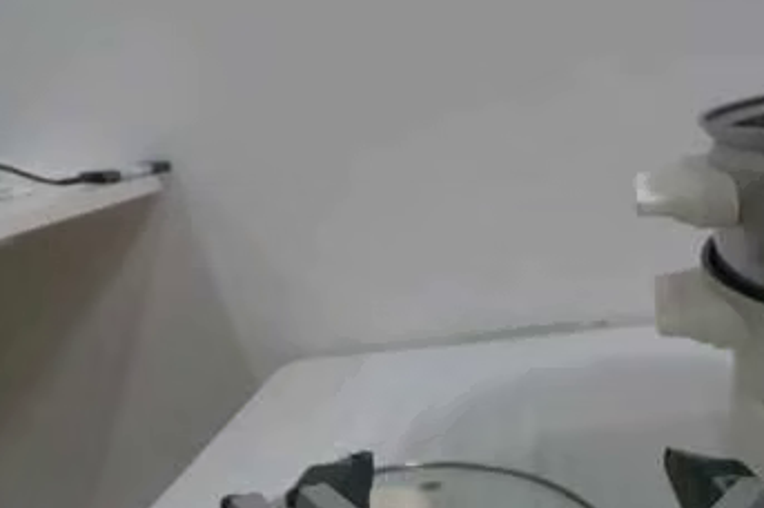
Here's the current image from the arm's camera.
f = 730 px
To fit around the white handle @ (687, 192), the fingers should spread 4.5 centimetres.
